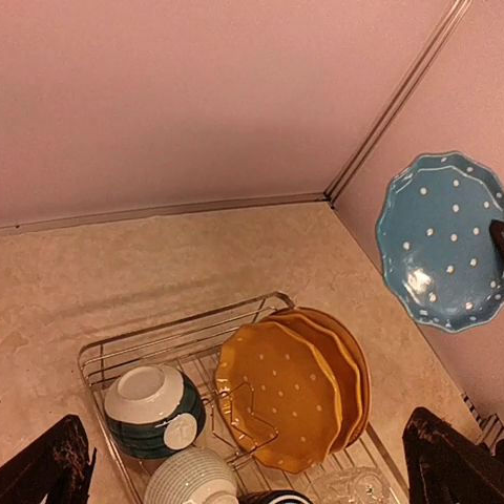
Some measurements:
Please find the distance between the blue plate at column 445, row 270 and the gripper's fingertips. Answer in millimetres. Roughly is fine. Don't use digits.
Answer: Three hundred forty-five millimetres
